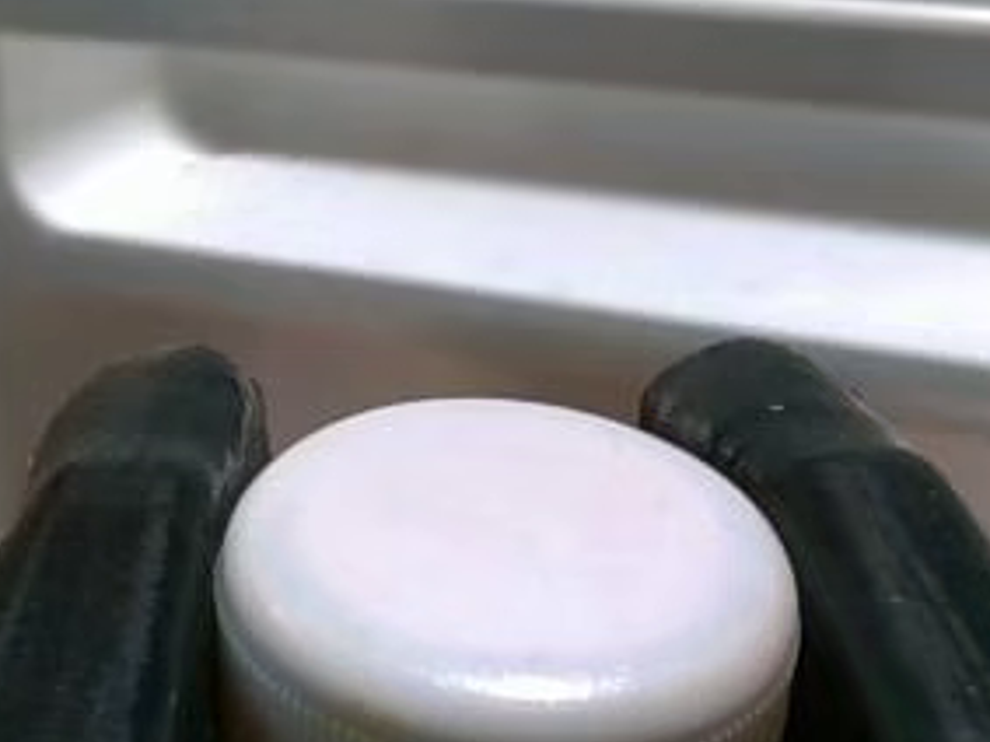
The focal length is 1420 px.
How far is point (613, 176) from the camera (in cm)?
21.0
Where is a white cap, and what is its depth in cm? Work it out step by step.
Position in the image: (508, 621)
Edges: (225, 717), (781, 717)
Size in pixels = 781 - 225 = 556 px
Actual size ≈ 2.6 cm
Depth = focal length · actual size / size in pixels = 1420 · 2.6 / 556 = 6.6 cm
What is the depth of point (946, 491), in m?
0.07
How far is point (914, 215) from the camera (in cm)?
19.2
